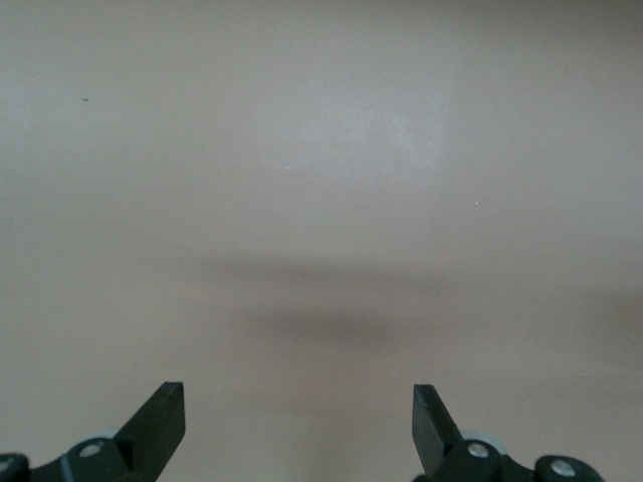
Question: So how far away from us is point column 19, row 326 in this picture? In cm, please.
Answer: Depth: 62.6 cm.

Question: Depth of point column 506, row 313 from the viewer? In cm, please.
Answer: Somewhere near 57.4 cm.

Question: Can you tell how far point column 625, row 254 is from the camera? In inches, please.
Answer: Estimated at 21.6 in.

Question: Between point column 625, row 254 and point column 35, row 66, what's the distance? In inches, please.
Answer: Estimated: 35.0 in.

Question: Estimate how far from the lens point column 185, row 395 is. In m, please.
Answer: About 0.625 m.

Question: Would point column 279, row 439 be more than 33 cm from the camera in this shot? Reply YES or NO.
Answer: YES

